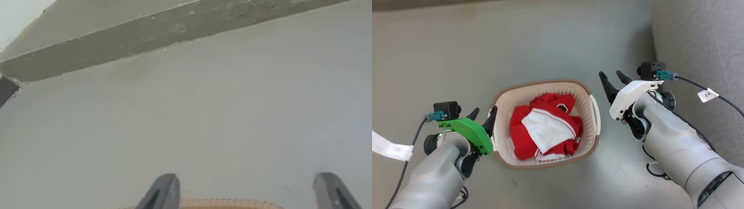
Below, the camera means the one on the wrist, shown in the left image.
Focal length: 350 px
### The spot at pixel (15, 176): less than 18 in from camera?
no

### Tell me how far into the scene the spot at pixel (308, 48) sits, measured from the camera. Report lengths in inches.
21.0 in

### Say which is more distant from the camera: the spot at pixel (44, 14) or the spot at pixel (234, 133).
the spot at pixel (44, 14)

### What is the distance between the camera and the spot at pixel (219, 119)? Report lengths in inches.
21.6 in

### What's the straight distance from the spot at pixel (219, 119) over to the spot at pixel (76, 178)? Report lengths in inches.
11.3 in

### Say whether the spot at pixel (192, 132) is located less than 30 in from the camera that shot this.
yes

